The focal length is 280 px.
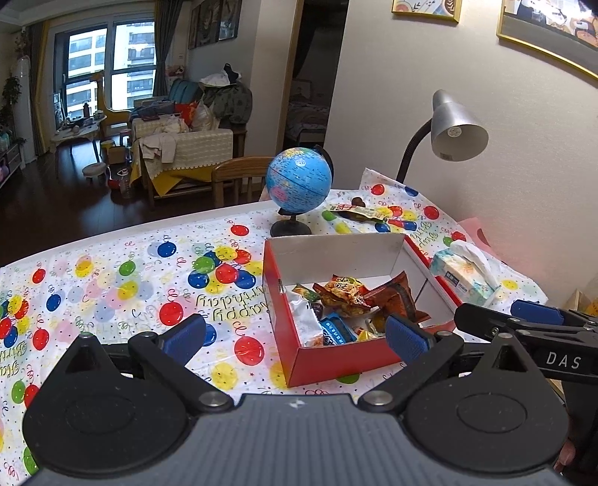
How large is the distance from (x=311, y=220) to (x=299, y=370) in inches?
17.54

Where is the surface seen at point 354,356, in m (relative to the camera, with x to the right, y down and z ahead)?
(0.075, 0.137, 0.336)

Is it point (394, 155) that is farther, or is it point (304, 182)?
point (394, 155)

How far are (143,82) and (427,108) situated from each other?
460.3 centimetres

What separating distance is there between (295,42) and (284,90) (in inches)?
17.30

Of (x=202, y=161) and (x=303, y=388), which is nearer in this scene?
(x=303, y=388)

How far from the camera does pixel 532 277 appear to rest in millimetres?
627

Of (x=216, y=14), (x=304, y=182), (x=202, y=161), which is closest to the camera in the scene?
(x=304, y=182)

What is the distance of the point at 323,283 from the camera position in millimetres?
542

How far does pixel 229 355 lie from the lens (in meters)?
0.388

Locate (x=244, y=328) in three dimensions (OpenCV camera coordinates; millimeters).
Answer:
(-82, 127, 432)

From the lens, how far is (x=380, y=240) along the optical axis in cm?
52.2

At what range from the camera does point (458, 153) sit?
56.1 centimetres

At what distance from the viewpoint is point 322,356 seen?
0.315 m

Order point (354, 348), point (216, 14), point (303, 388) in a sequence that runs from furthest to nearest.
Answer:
point (216, 14) → point (303, 388) → point (354, 348)

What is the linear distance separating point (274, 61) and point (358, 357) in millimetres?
2214

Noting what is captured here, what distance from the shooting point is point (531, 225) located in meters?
0.611

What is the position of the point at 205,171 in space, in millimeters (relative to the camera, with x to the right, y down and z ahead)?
(-701, -600, 2022)

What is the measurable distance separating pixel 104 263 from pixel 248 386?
397mm

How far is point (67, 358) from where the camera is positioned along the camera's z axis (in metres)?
0.064

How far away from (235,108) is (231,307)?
74.33 inches

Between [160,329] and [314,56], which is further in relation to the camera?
[314,56]

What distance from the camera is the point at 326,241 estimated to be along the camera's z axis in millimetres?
490
